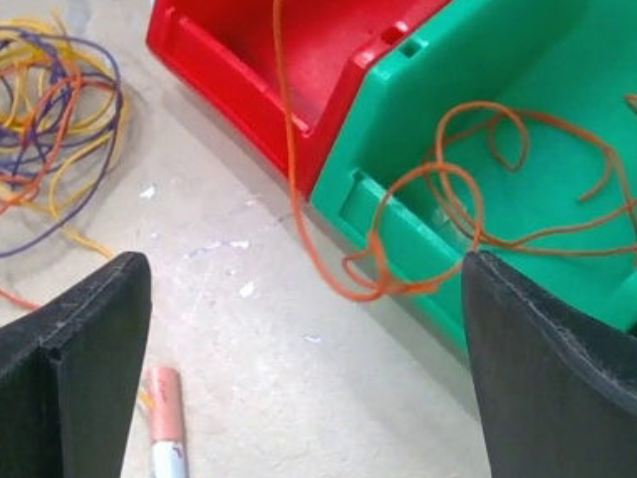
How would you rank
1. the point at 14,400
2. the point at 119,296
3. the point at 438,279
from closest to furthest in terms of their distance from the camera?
the point at 14,400
the point at 119,296
the point at 438,279

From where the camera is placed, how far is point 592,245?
0.984ft

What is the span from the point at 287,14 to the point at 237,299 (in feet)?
0.505

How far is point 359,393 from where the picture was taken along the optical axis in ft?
0.970

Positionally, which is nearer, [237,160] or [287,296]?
[287,296]

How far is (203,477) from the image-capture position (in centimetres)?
29.3

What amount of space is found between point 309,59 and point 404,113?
0.100m

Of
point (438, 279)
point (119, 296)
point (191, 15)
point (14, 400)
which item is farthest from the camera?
point (191, 15)

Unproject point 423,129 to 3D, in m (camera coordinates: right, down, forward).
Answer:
(0.043, -0.045, 0.300)

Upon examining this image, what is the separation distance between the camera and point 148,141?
1.176ft

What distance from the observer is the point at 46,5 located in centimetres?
40.5

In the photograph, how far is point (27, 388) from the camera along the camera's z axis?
87 mm

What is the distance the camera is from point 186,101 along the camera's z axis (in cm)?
36.4

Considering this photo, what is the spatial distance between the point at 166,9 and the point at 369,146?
0.125m

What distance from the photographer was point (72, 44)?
1.278ft

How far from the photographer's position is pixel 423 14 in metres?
0.265

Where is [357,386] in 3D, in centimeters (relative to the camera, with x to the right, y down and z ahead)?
(1.6, 5.9, 29.7)

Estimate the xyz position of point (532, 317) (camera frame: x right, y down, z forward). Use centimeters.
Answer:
(3.1, 1.1, 10.5)

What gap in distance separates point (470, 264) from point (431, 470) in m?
0.158

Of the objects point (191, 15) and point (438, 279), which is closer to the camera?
point (438, 279)

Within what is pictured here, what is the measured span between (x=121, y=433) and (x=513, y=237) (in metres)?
0.216

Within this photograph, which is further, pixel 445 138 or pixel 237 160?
pixel 237 160

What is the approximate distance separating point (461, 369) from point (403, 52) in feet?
0.414
